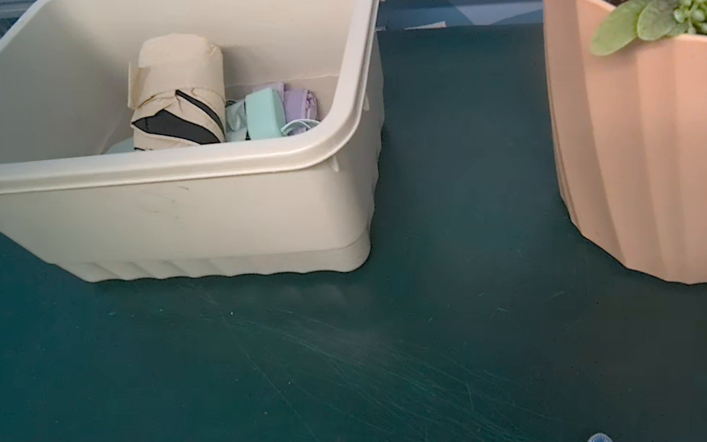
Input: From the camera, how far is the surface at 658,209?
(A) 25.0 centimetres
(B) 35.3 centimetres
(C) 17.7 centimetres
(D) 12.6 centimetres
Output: A
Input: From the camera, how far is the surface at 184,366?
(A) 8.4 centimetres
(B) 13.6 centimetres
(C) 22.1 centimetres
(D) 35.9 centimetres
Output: D
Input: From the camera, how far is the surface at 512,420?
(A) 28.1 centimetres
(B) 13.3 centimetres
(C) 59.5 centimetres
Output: A
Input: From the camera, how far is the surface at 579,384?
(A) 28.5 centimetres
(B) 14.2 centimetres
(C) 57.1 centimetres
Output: A
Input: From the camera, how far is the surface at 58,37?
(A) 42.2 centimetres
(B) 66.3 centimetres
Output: A
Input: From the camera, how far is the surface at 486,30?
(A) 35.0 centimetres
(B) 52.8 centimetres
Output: B
